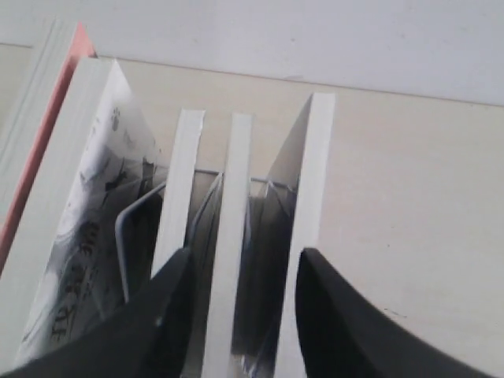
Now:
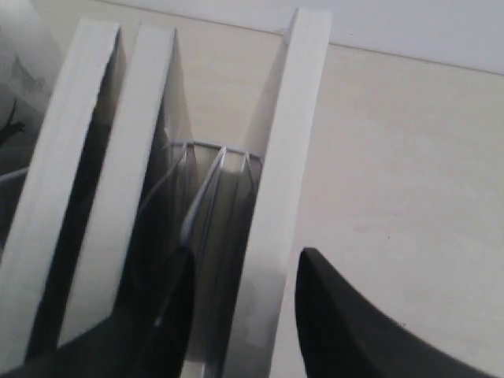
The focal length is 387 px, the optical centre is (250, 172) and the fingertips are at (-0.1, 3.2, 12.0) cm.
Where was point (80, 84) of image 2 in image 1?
[186, 150]
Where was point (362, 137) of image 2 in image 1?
[367, 163]
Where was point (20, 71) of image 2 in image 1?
[126, 137]
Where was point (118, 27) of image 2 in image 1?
[204, 112]
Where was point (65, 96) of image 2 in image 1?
[178, 157]
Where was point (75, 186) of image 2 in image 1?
[188, 220]
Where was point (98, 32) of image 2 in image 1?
[192, 116]
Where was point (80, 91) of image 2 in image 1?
[186, 154]
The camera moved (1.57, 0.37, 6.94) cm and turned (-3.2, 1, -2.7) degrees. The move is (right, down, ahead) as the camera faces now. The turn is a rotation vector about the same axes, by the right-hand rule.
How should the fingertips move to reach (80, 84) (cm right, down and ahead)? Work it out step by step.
Same point in image 1: (186, 150)
Lens distortion: small
With the camera's turn undone = (186, 150) rotated by (3.2, -1, 2.7) degrees = (180, 125)
Shift in x = 180 - 80 = 100 px
Pixels from centre = 180 - 250 = -70 px
Depth = (focal length * move right - pixels from centre * move ahead) / shift = (387 * 1.57 - (-70) * 6.94) / 100 = (607.59 - (-485.8)) / 100 = 1093.39 / 100 = 10.9 cm
Right of the camera = (x - centre x) * depth / focal length = (80 - 250) * 10.9 / 387 = -4.8 cm
Down from the camera = (y - centre y) * depth / focal length = (84 - 172) * 10.9 / 387 = -2.5 cm
From the fingertips = (right, down, depth) - fingertips = (-4.8, -2.5, 10.9) - (-0.1, 3.2, 12.0) = (-4.7, -5.7, -1.1) cm
Between the fingers? no
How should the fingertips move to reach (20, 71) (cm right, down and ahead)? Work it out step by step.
Same point in image 1: (126, 137)
Lens distortion: small
With the camera's turn undone = (126, 137) rotated by (3.2, -1, 2.7) degrees = (120, 109)
Shift in x = 120 - 20 = 100 px
Pixels from centre = 120 - 250 = -130 px
Depth = (focal length * move right - pixels from centre * move ahead) / shift = (387 * 1.57 - (-130) * 6.94) / 100 = (607.59 - (-902.2)) / 100 = 1509.79 / 100 = 15.1 cm
Right of the camera = (x - centre x) * depth / focal length = (20 - 250) * 15.1 / 387 = -9.0 cm
Down from the camera = (y - centre y) * depth / focal length = (71 - 172) * 15.1 / 387 = -3.9 cm
From the fingertips = (right, down, depth) - fingertips = (-9.0, -3.9, 15.1) - (-0.1, 3.2, 12.0) = (-8.9, -7.1, 3.1) cm
Between the fingers? no
